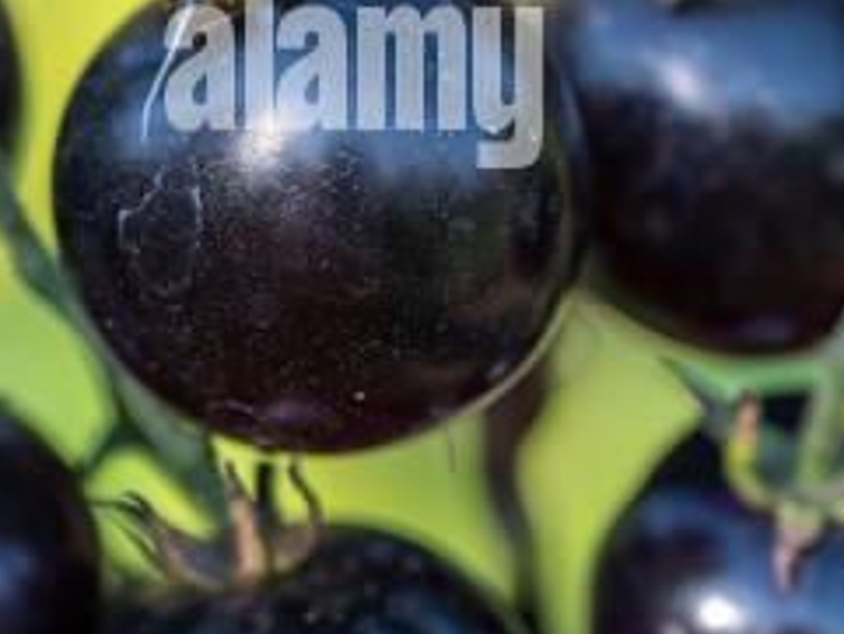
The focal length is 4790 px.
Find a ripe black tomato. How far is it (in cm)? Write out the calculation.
Pixel: (316, 236)
Edges: (57, 208), (576, 264)
Apparent size = √((576 - 57)² + (264 - 208)²) = 522 px
Actual size ≈ 3.9 cm
Distance from the camera = focal length · actual size / apparent size = 4790 · 3.9 / 522 = 35.8 cm
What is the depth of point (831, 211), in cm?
40.4
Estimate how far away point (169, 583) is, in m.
0.391
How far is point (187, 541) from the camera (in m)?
0.389
